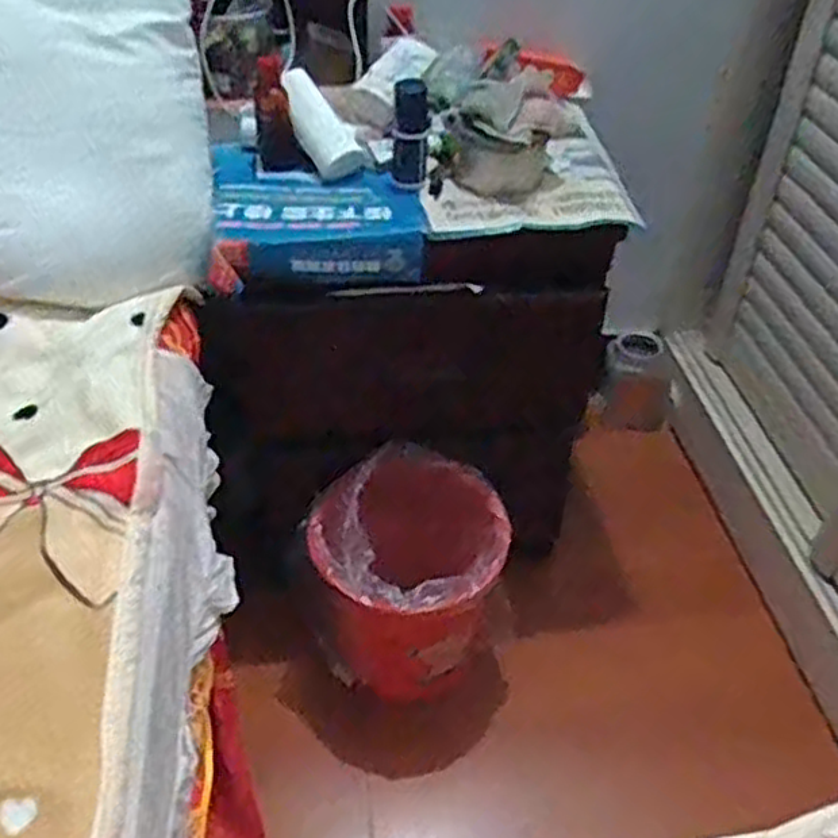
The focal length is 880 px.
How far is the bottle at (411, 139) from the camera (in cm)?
94.2
